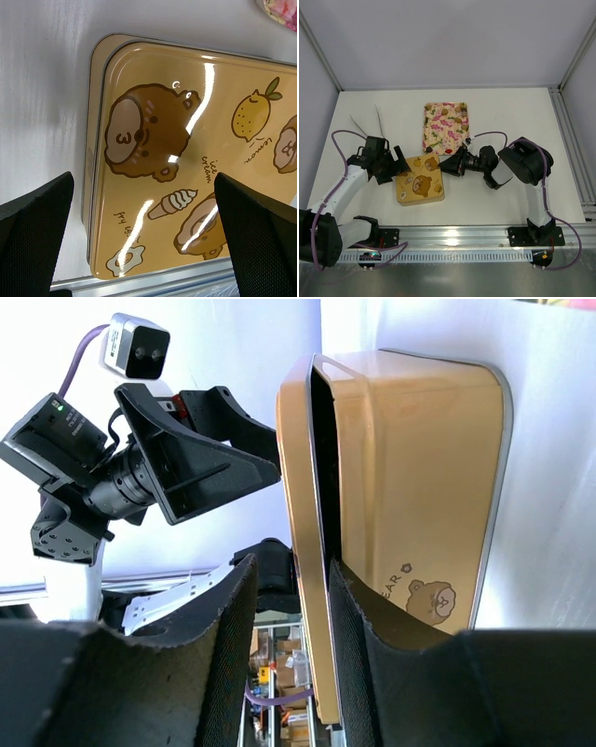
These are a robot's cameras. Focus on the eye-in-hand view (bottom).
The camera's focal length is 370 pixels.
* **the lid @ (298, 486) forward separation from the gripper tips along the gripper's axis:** 10 mm.
